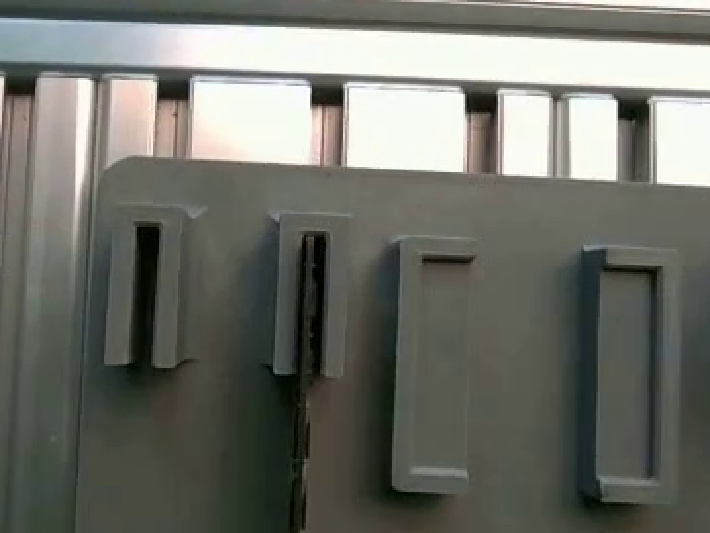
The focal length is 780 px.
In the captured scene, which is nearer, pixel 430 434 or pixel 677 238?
pixel 430 434

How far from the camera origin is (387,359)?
0.191m

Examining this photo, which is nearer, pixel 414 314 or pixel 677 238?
pixel 414 314

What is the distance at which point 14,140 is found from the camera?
18.6 cm

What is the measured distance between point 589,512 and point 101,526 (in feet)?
0.389

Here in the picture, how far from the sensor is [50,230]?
186 millimetres

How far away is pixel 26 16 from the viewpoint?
7.34 inches

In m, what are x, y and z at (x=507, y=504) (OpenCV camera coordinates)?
(0.036, 0.058, 0.197)

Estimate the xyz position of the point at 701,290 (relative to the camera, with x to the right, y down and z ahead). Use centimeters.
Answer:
(8.5, 0.6, 20.5)

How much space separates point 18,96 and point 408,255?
106mm

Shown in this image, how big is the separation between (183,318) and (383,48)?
86mm

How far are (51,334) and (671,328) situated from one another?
0.147 metres

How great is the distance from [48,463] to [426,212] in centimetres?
11.2

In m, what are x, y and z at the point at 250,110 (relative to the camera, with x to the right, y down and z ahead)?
(-0.027, -0.039, 0.194)

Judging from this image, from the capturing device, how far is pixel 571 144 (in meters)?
0.207

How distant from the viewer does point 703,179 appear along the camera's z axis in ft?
0.694

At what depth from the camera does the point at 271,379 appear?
189mm

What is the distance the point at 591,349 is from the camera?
0.195m

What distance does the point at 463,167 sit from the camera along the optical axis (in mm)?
204

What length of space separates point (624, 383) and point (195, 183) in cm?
11.2
